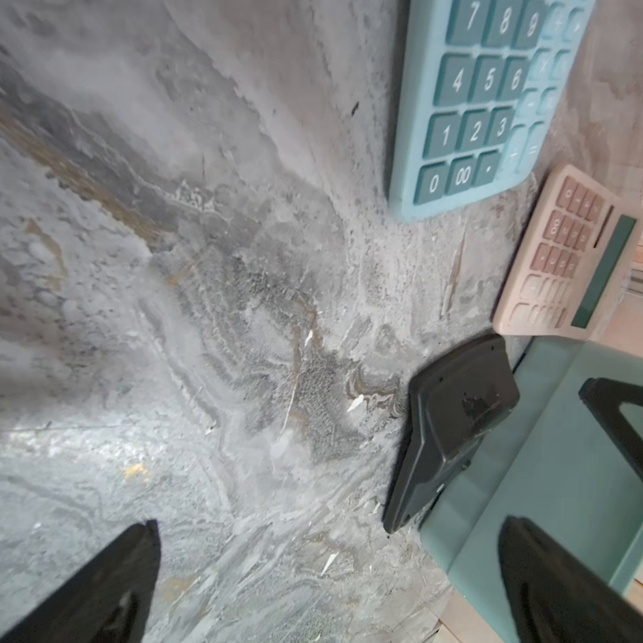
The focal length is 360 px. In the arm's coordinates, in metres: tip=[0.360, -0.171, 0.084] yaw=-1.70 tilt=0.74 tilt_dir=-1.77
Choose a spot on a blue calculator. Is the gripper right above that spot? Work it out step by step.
Blue calculator: pixel (490, 52)
Where the gripper would land: (214, 404)
Offset right in the picture ≈ 0.118 m
Offset up in the picture ≈ 0.109 m
Picture right, in the arm's axes = (cos(yaw), sin(yaw)) = (cos(-1.70), sin(-1.70)) = (-0.129, -0.992)
Picture up, in the arm's axes = (-sin(yaw), cos(yaw)) = (0.992, -0.129)
Move = offset right * picture right + offset up * picture up = 0.118 * (-0.129, -0.992) + 0.109 * (0.992, -0.129) = (0.093, -0.131) m
Goal = tip + move = (0.360, -0.171) + (0.093, -0.131) = (0.453, -0.302) m
Length of the move = sqrt(0.093^2 + (-0.131)^2) = 0.161 m
Lined up (within 0.02 m)? 0.161 >= 0.02, so no
